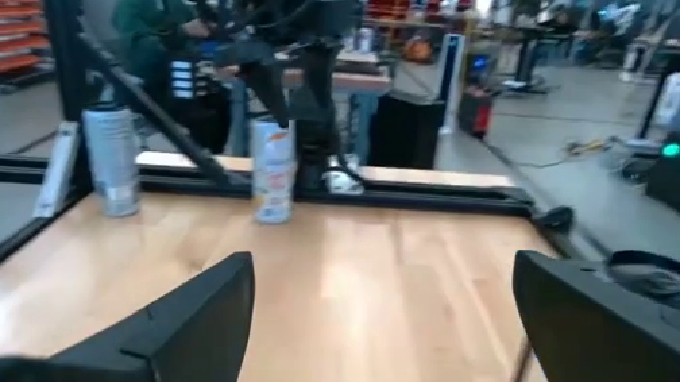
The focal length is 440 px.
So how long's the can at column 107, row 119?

Approximately 158 mm.

